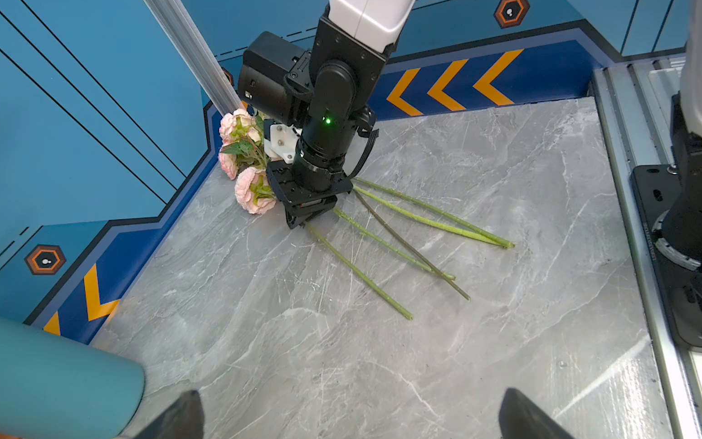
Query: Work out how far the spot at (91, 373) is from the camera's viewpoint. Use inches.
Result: about 13.5in
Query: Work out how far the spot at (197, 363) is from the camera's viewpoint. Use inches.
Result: about 15.6in
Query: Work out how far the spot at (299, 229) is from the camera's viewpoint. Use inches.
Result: about 19.1in
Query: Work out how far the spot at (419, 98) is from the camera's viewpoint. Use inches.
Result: about 24.2in
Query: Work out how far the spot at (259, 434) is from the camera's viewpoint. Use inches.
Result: about 12.5in
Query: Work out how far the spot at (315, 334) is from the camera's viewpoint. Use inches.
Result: about 14.4in
